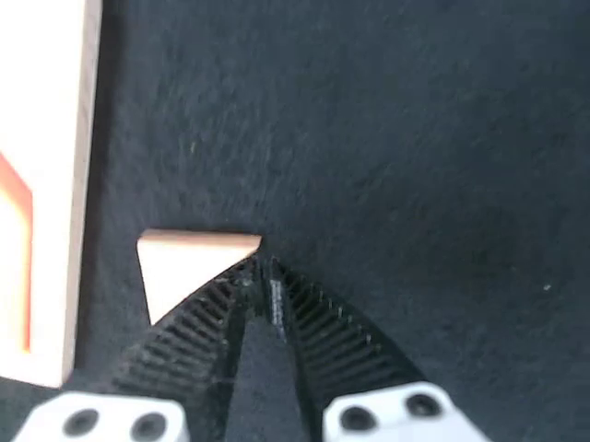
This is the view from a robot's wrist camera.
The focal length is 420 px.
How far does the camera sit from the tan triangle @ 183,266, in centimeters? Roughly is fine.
About 13 centimeters
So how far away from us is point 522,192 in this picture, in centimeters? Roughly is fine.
About 12 centimeters
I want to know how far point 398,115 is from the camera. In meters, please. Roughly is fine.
About 0.11 meters
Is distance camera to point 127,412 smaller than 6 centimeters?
No
